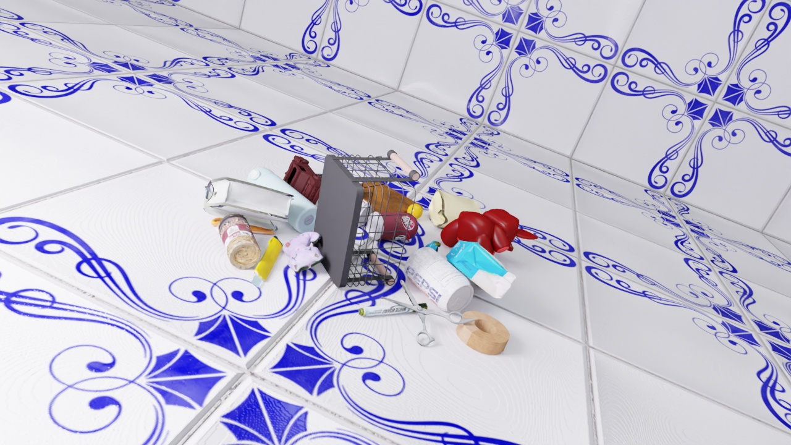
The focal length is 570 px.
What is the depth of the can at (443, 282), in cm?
110.9
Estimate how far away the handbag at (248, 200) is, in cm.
112.5
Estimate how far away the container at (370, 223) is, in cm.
106.8
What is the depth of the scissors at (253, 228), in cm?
110.6
